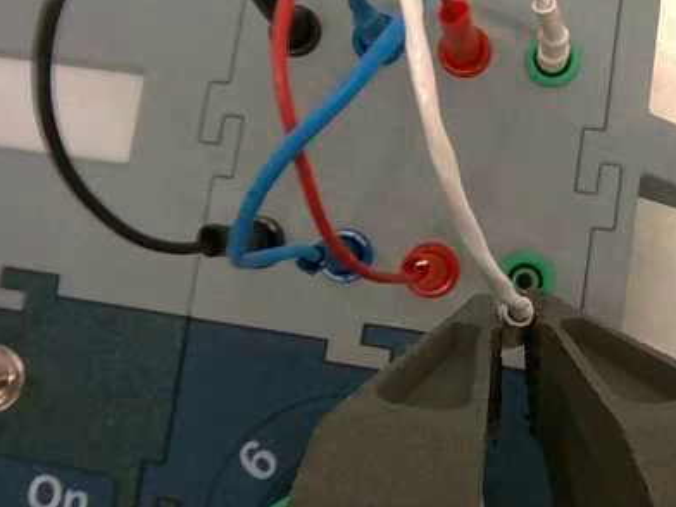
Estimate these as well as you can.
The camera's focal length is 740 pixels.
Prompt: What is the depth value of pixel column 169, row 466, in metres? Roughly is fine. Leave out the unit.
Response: 0.20

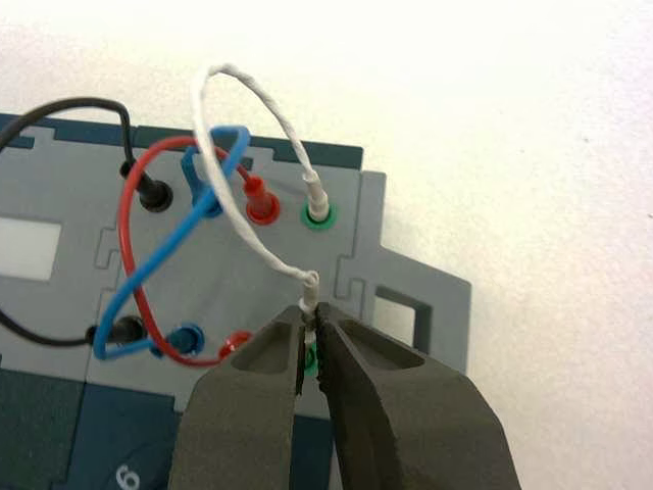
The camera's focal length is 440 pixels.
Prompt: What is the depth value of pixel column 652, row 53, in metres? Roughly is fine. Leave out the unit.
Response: 0.29

